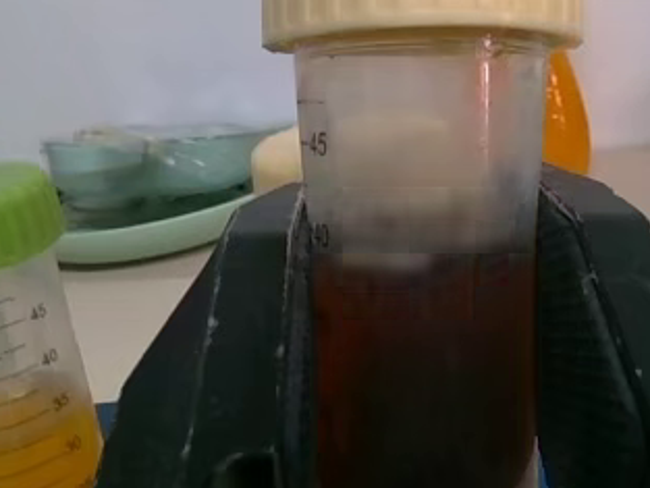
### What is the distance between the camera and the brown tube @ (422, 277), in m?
Approximately 0.08 m.

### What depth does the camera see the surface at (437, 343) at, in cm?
Depth: 8 cm.

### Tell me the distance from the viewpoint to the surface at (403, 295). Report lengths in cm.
Looks like 8 cm.

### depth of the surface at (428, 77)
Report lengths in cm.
Approximately 7 cm.

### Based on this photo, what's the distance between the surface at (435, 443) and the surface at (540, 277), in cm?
2 cm or so.

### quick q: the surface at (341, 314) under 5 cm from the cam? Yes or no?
No

